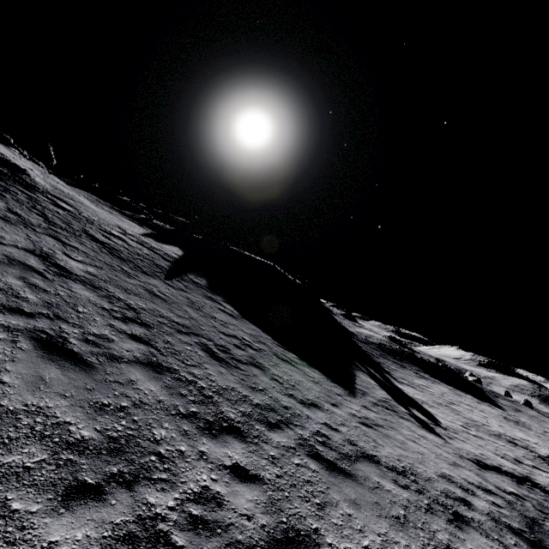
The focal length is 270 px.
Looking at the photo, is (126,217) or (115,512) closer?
(115,512)

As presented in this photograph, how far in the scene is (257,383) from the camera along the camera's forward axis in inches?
323

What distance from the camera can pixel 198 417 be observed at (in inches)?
209

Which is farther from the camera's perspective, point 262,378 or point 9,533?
point 262,378

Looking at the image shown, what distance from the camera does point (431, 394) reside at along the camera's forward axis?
23.8 m

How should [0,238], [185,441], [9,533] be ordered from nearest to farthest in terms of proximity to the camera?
[9,533]
[185,441]
[0,238]

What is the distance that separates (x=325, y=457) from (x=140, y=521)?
4.30 meters

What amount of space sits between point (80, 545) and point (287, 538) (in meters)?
2.56

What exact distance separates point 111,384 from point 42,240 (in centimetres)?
805

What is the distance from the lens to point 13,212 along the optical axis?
11164mm

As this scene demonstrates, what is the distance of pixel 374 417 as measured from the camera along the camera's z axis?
416 inches

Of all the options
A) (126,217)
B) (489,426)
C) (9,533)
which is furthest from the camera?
(126,217)

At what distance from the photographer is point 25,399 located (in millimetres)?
3783

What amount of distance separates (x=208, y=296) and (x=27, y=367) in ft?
36.7

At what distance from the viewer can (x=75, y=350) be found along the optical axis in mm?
5285

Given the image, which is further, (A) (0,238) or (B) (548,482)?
(B) (548,482)

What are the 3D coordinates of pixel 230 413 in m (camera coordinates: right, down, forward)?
(-0.97, 3.03, 6.00)

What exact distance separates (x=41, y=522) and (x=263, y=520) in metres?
2.65

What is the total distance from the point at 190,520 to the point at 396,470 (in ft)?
20.0

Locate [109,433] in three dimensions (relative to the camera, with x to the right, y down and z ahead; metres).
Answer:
(-2.39, 2.30, 3.97)

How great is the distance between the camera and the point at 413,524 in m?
5.39

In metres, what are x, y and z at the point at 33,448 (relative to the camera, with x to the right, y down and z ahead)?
(-2.86, 2.06, 3.25)

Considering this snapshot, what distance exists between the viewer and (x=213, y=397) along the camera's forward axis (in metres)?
6.22
